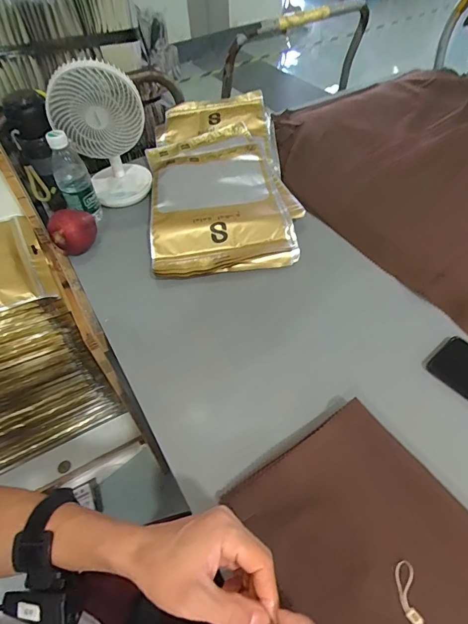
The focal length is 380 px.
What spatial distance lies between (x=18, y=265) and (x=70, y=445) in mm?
449

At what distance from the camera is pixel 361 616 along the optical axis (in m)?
0.36

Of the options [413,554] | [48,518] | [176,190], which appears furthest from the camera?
[176,190]

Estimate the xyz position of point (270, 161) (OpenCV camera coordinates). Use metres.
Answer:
(0.079, -0.329, 0.825)

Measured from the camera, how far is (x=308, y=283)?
654 mm

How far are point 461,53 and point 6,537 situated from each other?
1462mm

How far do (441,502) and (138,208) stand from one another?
2.325ft

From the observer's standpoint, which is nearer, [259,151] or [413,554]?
[413,554]

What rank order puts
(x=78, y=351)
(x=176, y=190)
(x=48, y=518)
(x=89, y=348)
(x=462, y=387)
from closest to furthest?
(x=48, y=518), (x=462, y=387), (x=89, y=348), (x=78, y=351), (x=176, y=190)

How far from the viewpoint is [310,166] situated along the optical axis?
0.82m

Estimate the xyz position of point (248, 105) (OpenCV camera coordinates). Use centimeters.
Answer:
(3.4, -49.5, 90.8)

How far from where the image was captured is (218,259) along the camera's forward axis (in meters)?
0.65

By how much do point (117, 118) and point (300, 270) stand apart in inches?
16.86

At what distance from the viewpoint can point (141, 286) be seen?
64.9 cm

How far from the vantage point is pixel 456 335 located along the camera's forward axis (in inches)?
21.03

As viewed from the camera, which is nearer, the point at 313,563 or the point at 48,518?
the point at 48,518

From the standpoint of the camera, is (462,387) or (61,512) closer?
(61,512)

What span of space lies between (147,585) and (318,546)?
0.19m

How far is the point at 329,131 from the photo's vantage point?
0.87 meters

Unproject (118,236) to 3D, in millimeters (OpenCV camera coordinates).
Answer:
(-213, -139, 696)

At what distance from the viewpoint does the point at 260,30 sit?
0.99 metres

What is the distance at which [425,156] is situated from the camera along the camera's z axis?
0.80 metres

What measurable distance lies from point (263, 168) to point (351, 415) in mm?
559
